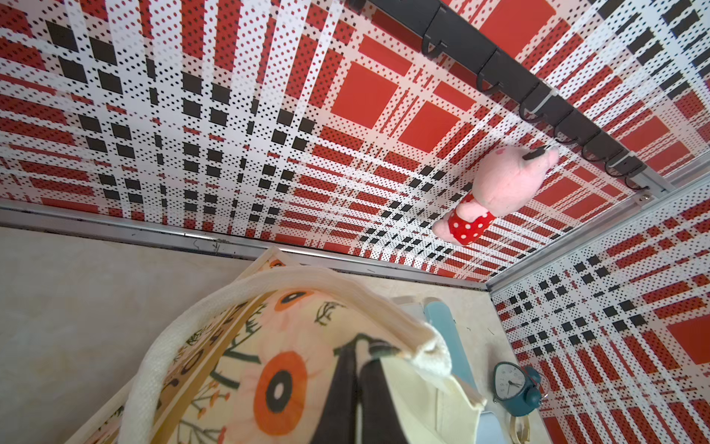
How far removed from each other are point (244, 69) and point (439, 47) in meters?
0.219

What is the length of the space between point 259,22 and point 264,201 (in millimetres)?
277

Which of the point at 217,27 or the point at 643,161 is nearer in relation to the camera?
the point at 217,27

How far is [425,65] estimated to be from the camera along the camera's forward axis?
31.3cm

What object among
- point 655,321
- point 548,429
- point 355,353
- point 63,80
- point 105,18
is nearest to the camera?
point 355,353

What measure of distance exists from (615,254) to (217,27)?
887mm

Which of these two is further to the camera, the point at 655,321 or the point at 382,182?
the point at 655,321

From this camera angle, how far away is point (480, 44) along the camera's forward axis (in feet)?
0.856

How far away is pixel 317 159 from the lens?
1.356ft

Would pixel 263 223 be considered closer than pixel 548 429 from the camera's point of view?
Yes

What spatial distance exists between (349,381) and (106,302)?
46.1 centimetres

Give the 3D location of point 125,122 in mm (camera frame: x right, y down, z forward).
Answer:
(-298, -121, 329)

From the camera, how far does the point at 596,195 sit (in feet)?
1.859

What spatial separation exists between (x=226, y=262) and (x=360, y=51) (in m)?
0.398

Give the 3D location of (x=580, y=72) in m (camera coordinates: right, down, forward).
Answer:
(0.303, -0.189, 0.337)

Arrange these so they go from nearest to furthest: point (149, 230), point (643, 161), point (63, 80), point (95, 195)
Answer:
point (63, 80) → point (95, 195) → point (149, 230) → point (643, 161)

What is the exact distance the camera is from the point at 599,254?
634 mm

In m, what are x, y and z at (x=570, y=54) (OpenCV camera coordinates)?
(0.274, -0.199, 0.318)

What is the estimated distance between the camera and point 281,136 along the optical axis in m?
0.373

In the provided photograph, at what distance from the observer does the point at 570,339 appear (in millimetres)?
656

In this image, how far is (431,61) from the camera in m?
0.309

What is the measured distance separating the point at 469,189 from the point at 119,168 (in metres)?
0.604

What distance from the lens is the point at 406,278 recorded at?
68.7cm
